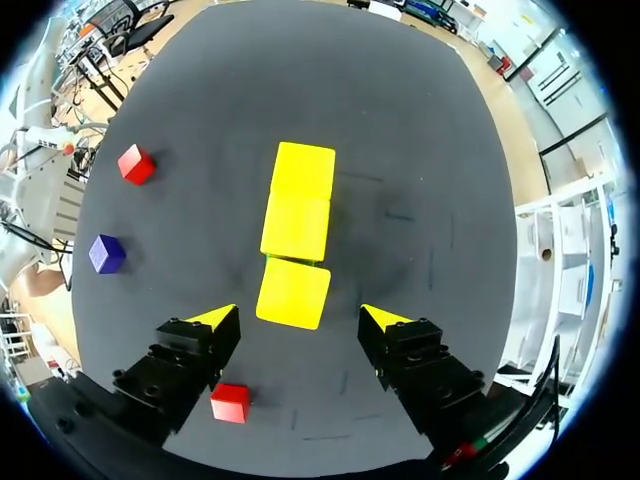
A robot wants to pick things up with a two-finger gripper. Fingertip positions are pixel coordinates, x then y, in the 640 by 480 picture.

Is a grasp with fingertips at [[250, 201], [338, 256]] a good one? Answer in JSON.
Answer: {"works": true}

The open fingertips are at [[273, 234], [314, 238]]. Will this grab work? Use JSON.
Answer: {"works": false, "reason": "too_narrow"}

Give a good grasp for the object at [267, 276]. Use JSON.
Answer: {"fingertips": [[251, 232], [336, 240]]}

